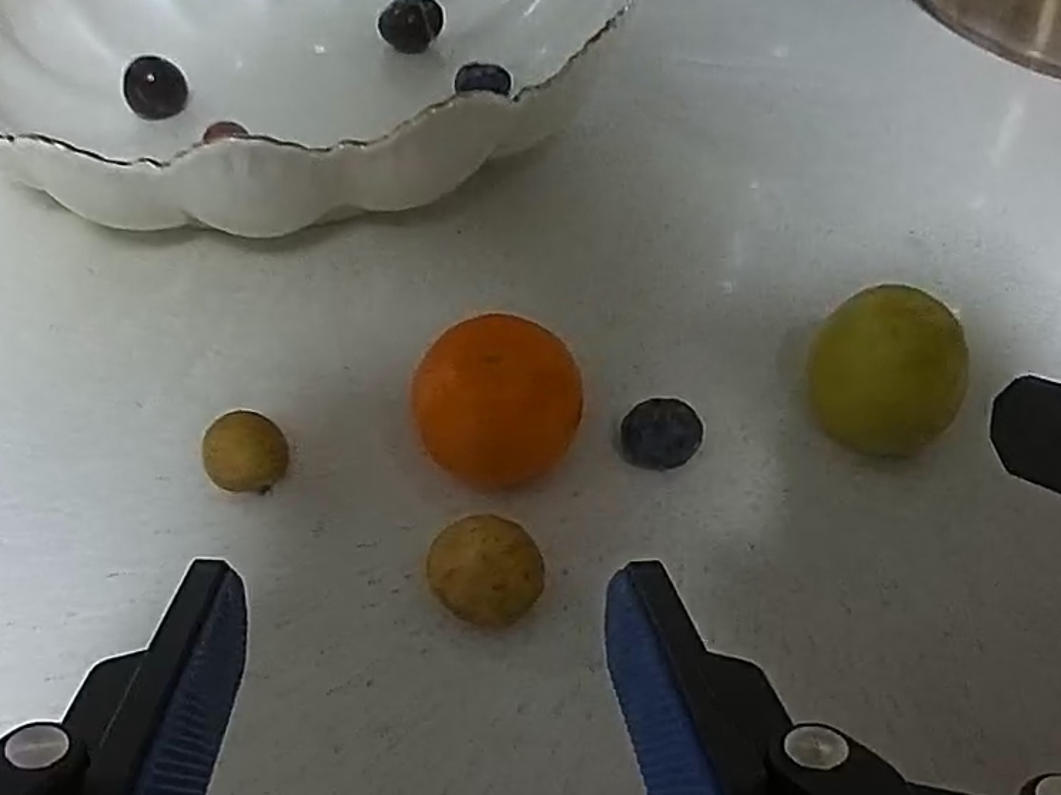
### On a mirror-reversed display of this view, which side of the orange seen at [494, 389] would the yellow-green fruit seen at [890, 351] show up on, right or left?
left

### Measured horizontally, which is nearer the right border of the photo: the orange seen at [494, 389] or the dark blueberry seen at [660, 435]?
the dark blueberry

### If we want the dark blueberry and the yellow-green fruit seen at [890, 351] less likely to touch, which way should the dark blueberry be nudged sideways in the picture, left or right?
left

